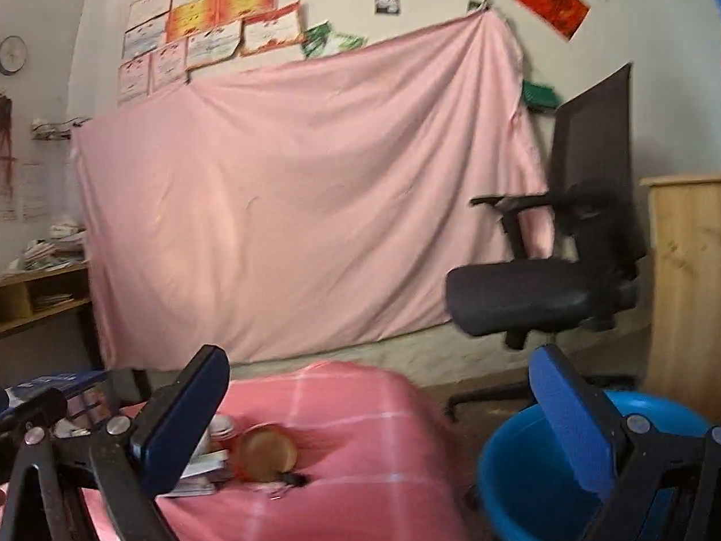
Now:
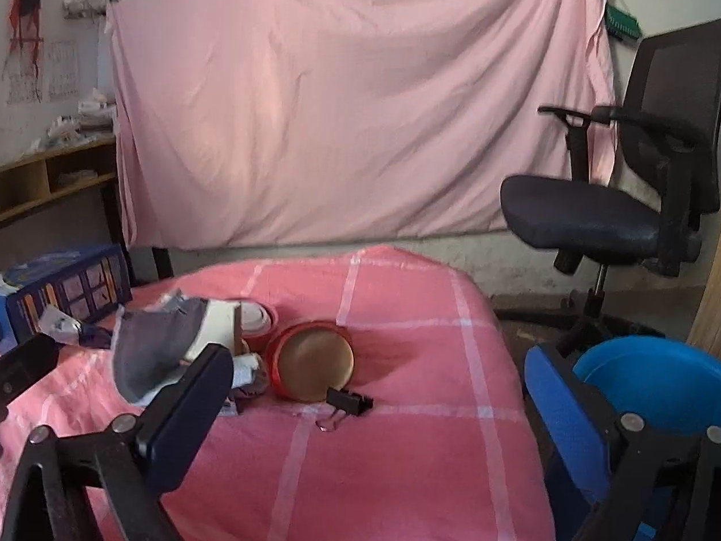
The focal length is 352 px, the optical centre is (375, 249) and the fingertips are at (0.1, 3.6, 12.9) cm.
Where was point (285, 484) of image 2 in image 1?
[247, 533]
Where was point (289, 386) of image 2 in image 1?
[248, 471]
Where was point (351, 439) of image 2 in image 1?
[295, 502]
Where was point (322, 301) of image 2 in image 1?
[275, 410]
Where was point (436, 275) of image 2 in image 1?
[368, 379]
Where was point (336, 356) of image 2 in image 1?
[278, 447]
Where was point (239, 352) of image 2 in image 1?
[212, 451]
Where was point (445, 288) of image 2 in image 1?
[373, 390]
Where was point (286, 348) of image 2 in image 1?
[242, 445]
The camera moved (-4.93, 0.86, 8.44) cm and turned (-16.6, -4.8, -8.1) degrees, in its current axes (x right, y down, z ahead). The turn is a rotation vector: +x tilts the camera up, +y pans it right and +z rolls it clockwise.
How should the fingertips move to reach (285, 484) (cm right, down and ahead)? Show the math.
In image 1: (247, 533)
Lens distortion: too large to triangulate
Depth by eye ≈ 14.5 cm
Right of the camera ≈ -4.6 cm
Down from the camera ≈ 11.9 cm
Offset = (right, down, depth) - fingertips = (-4.6, 11.9, 14.5) - (0.1, 3.6, 12.9) = (-4.7, 8.3, 1.6) cm
Would closing now pinch that exact spot? no
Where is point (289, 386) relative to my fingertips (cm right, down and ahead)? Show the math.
In image 1: (248, 471)
Lens distortion: too large to triangulate
Depth by eye ≈ 19.5 cm
Right of the camera ≈ -5.2 cm
Down from the camera ≈ 8.2 cm
Offset = (right, down, depth) - fingertips = (-5.2, 8.2, 19.5) - (0.1, 3.6, 12.9) = (-5.3, 4.6, 6.6) cm
Would closing now pinch that exact spot? no
